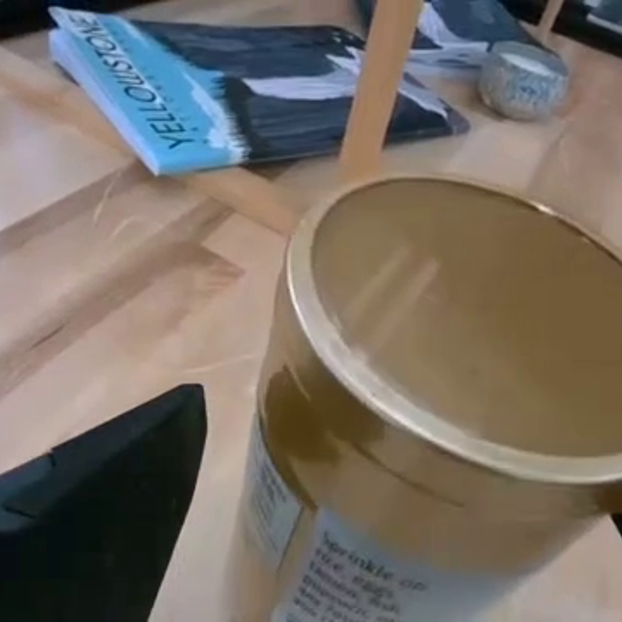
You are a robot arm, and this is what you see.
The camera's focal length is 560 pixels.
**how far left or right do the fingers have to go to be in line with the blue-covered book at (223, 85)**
70 millimetres to the left.

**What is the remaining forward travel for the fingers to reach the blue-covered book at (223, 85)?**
Roughly 245 millimetres.

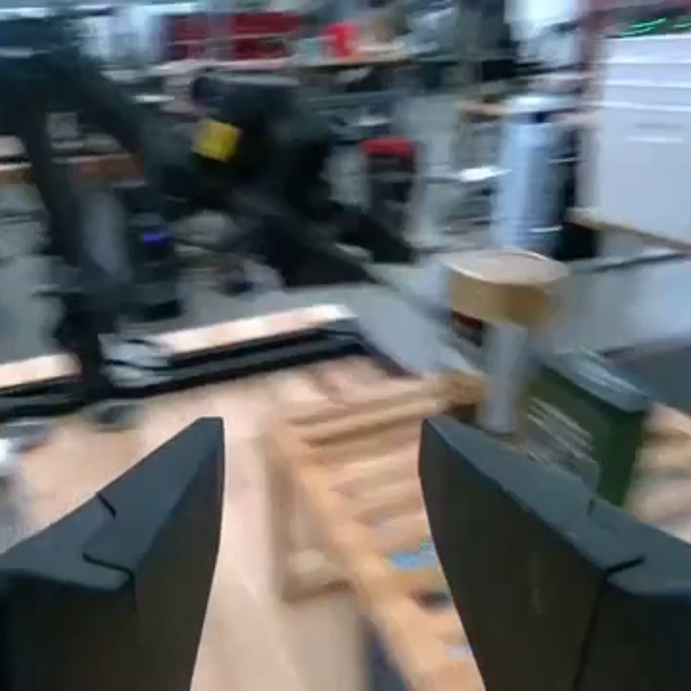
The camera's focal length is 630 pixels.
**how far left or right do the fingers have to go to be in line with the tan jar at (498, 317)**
116 millimetres to the right.

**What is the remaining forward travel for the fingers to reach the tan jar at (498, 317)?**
Roughly 225 millimetres.

